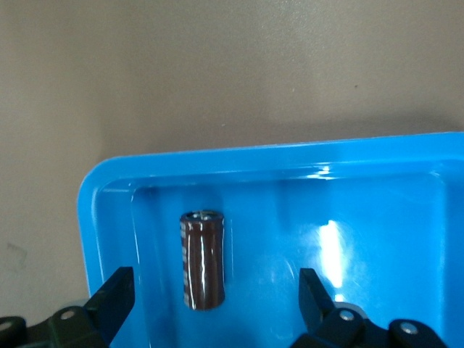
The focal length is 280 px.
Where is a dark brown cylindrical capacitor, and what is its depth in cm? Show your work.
Position in the image: (201, 226)
Endpoints: (201, 210), (203, 309)
Size in the image = √((203 - 201)² + (309 - 210)²) = 99 px
Actual size ≈ 6.6 cm
Depth = focal length · actual size / size in the image = 280 · 6.6 / 99 = 18.7 cm
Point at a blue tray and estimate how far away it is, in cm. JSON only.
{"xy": [366, 212], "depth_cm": 18.6}
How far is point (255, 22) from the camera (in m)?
0.184
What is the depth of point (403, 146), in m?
0.150
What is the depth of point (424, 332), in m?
0.093
